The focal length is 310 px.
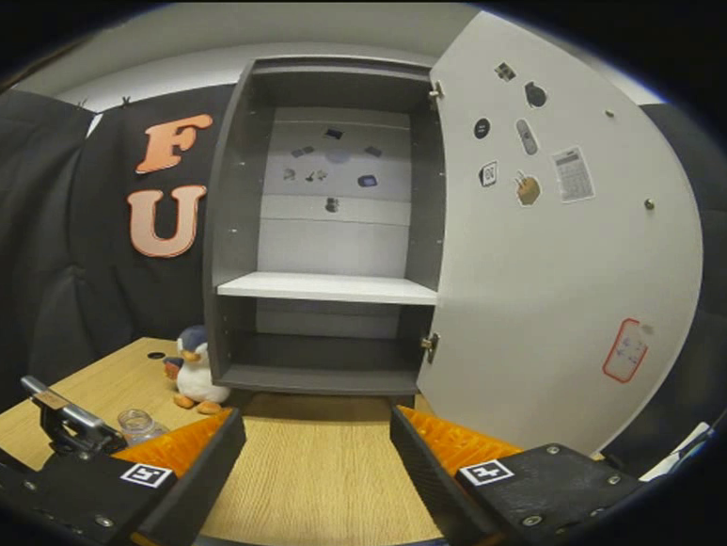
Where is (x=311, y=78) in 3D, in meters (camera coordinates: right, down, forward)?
(-0.096, -0.537, 0.569)

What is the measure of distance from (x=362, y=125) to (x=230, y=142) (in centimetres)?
46.4

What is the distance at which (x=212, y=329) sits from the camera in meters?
0.479

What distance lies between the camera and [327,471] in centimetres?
37.2

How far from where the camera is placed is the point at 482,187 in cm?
35.5

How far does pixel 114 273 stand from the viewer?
84.5 centimetres

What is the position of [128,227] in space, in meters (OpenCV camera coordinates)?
(-0.845, -0.217, 0.833)

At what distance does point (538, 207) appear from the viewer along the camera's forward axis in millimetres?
244

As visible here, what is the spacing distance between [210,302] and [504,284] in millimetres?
453

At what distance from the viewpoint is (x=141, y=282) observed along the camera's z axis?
871 mm

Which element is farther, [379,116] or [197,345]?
[379,116]

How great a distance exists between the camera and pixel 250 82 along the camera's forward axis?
1.506 ft

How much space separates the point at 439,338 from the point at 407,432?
37.9 centimetres

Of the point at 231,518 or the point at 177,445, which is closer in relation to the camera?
the point at 177,445

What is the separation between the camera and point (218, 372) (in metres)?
0.506

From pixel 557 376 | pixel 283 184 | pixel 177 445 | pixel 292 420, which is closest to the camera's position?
pixel 177 445

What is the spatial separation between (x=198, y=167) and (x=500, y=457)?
109.3 centimetres
